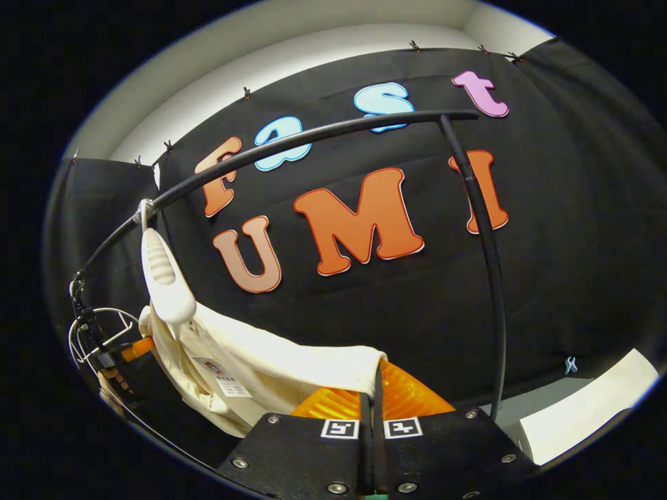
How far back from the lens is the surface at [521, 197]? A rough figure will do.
562 mm
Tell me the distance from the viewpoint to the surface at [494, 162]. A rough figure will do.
573 mm
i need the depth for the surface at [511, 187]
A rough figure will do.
568 mm
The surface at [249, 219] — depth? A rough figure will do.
807 mm
